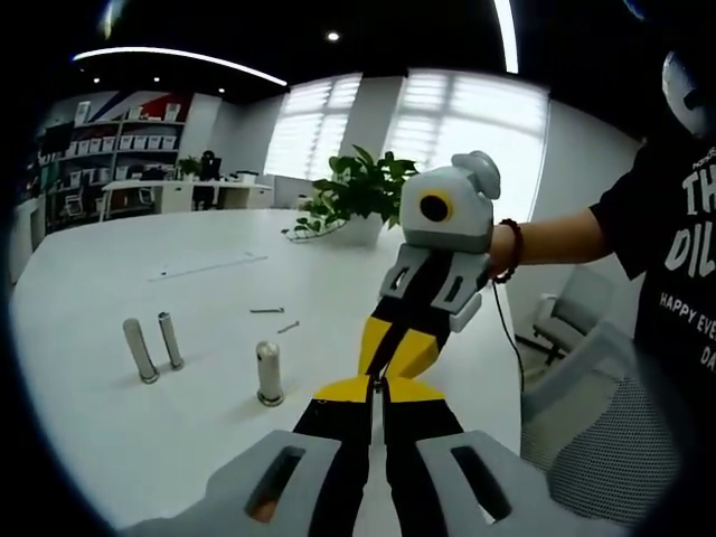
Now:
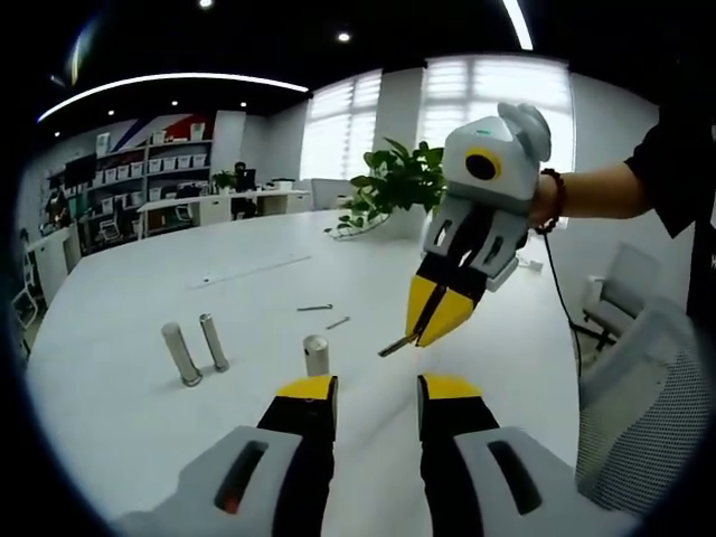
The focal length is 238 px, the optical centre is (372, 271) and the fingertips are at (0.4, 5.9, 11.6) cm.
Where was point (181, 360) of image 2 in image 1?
[140, 357]
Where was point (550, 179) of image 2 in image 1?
[508, 229]
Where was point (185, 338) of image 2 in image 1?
[144, 335]
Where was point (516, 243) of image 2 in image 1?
[476, 280]
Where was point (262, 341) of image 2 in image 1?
[216, 342]
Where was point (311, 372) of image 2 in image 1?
[262, 377]
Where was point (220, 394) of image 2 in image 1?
[177, 392]
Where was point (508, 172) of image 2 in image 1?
[460, 212]
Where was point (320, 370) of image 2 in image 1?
[272, 376]
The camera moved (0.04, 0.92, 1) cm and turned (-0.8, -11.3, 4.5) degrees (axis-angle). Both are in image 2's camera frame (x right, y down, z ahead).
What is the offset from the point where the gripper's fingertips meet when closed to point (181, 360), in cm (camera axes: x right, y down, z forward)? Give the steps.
Same point in image 1: (140, 357)
Lens distortion: too large to triangulate
Depth ≈ 15.4 cm
Right of the camera ≈ -17.6 cm
Down from the camera ≈ 8.2 cm
Offset = (right, down, depth) - fingertips = (-17.6, 8.2, 15.4) - (0.4, 5.9, 11.6) = (-18.0, 2.3, 3.8) cm
Is that point where the fingertips would close? no
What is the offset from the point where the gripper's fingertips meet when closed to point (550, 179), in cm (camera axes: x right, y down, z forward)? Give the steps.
Same point in image 1: (508, 229)
Lens distortion: too large to triangulate
Depth ≈ 17.1 cm
Right of the camera ≈ 17.5 cm
Down from the camera ≈ -9.1 cm
Offset = (right, down, depth) - fingertips = (17.5, -9.1, 17.1) - (0.4, 5.9, 11.6) = (17.1, -15.0, 5.5) cm
Is that point where the fingertips would close? no
